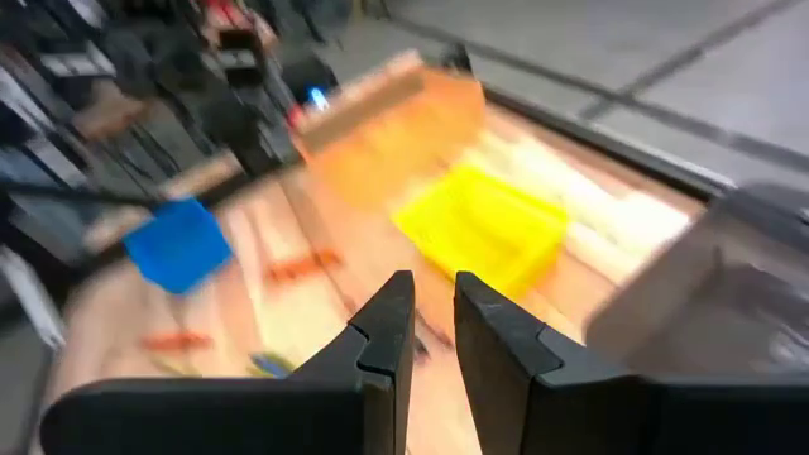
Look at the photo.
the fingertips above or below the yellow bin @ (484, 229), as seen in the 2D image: Below.
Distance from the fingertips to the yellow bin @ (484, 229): 339mm.
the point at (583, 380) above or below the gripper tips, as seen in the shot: Below.
